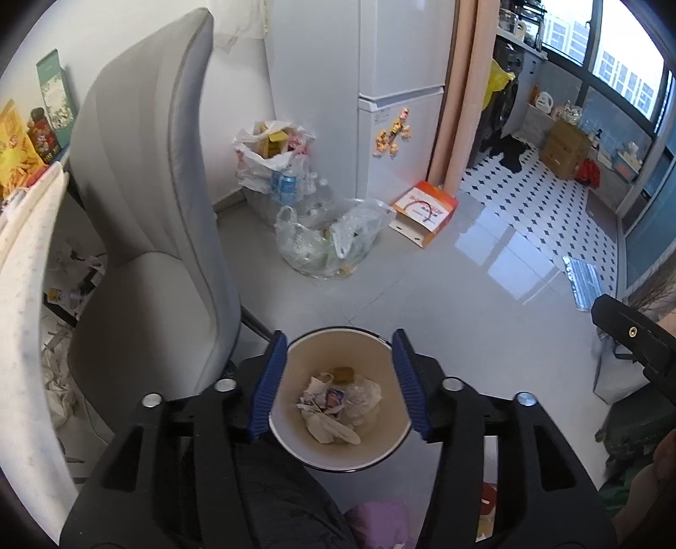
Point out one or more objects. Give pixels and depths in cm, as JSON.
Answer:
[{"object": "bin", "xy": [296, 368], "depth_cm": 46.5}, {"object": "white fridge", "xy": [380, 85], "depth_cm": 56.5}]

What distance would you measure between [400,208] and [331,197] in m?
0.283

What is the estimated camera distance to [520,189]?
1307 millimetres

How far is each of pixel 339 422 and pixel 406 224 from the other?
0.782m

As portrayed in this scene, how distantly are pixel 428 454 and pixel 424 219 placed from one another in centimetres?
85.2

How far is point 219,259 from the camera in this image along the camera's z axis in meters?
0.326

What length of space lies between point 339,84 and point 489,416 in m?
0.818

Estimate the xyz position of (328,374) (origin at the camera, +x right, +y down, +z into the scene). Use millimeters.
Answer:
(-22, 243, 575)

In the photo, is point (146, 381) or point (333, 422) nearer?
point (146, 381)

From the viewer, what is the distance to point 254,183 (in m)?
0.892

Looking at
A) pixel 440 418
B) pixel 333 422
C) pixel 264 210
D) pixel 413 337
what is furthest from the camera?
pixel 264 210

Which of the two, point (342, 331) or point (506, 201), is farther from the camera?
point (506, 201)

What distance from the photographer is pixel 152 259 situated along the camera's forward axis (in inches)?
19.27

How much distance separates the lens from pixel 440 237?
1.078m

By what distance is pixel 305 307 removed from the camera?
90.0cm

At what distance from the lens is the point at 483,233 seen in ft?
3.590

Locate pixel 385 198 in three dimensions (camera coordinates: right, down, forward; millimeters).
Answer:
(191, -284, 993)

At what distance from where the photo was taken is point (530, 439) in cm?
4.7
